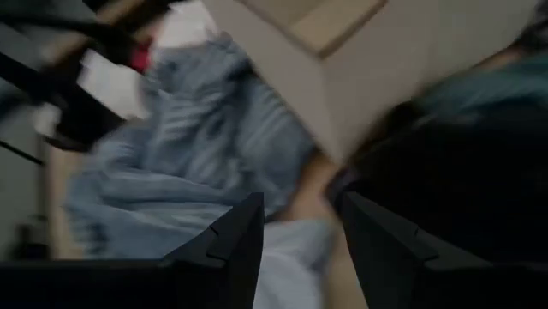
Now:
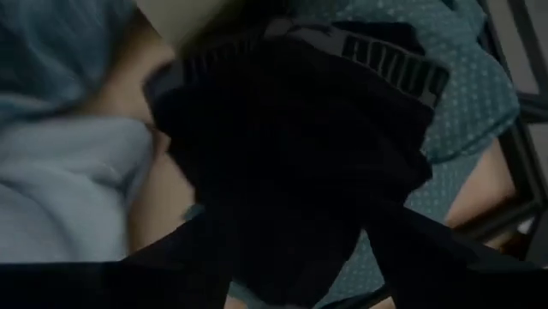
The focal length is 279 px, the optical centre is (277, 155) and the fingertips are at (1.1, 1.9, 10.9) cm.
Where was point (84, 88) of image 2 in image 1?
[285, 198]
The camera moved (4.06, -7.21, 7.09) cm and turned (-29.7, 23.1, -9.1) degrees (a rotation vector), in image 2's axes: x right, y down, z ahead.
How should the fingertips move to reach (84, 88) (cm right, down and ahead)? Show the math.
In image 1: (285, 198)
Lens distortion: small
Without the rotation = (285, 198) rotated by (29.7, -23.1, 9.1) degrees = (167, 35)
Parallax in x = 167 - 84 = 83 px
Pixels from centre = 167 - 277 = -110 px
Depth = (focal length * move right - pixels from centre * move ahead) / parallax = (279 * 4.06 - (-110) * 7.09) / 83 = (1132.74 - (-779.9)) / 83 = 1912.64 / 83 = 23.0 cm
Right of the camera: about -16.1 cm
Down from the camera: about -5.6 cm
From the fingertips = (right, down, depth) - fingertips = (-16.1, -5.6, 23.0) - (1.1, 1.9, 10.9) = (-17.2, -7.5, 12.1) cm
Would closing now pinch that exact spot? no
